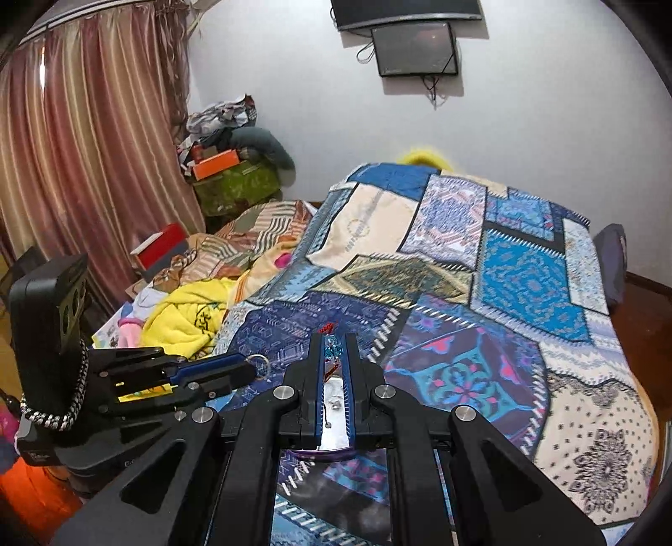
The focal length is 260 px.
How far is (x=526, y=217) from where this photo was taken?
0.48 meters

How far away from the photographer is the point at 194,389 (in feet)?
0.42

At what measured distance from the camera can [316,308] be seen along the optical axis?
341 mm

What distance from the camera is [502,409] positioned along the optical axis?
19.1 cm

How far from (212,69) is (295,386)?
2.28 metres

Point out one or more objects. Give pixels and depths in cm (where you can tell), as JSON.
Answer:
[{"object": "ring", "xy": [259, 363]}, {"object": "tray", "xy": [333, 405], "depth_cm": 23.1}]

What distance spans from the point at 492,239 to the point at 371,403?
55.6 cm

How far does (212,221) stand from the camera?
1709 mm

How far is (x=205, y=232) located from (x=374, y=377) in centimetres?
193.3

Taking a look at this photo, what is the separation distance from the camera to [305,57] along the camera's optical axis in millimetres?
1104

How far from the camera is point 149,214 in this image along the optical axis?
1.47m

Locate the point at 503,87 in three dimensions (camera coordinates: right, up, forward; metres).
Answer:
(0.819, 0.886, 0.748)

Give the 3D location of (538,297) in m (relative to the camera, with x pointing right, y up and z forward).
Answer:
(0.395, -0.036, 0.367)

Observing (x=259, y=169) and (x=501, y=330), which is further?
(x=259, y=169)

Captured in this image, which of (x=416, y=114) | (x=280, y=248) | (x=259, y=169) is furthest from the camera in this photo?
(x=259, y=169)

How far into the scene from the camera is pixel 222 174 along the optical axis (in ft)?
4.51

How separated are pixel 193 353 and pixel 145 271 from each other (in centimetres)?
82.4

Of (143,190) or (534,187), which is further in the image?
(143,190)
